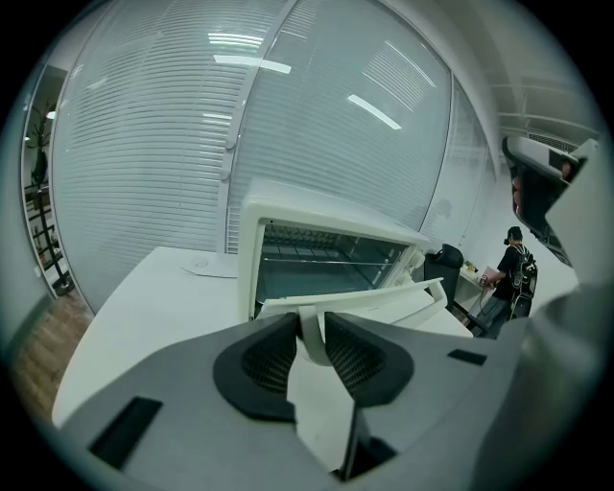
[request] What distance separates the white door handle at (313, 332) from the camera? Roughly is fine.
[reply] 102mm
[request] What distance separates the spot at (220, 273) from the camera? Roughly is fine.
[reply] 385mm
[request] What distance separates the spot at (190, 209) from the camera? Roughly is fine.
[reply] 390mm
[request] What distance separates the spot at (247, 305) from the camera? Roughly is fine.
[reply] 214mm
